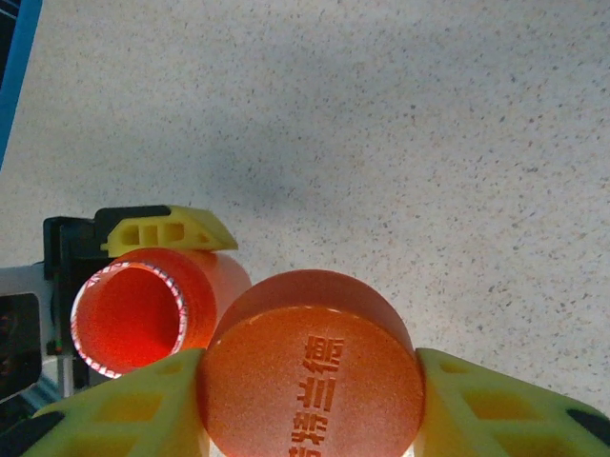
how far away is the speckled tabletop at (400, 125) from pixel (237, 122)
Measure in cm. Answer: 17.5 cm
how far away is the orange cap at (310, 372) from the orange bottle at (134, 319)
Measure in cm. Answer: 9.7 cm
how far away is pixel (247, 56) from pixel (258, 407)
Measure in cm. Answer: 39.6 cm
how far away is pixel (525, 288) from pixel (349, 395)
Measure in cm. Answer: 25.4 cm
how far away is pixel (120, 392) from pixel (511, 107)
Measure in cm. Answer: 32.4 cm
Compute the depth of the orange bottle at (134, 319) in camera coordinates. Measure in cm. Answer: 14.8 cm
